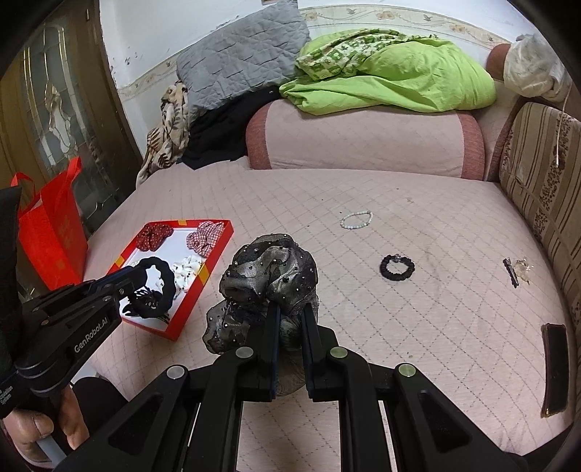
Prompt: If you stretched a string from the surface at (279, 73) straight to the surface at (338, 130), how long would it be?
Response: 33.1 centimeters

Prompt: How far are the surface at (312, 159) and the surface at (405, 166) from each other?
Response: 28.5 centimeters

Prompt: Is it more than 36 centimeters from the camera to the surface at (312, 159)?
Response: yep

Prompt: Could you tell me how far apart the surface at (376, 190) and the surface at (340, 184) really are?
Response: 9.2 centimeters

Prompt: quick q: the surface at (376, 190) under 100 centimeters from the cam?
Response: yep

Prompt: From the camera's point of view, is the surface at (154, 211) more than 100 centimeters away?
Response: nope

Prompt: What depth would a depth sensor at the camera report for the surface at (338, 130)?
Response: 57.0 centimeters

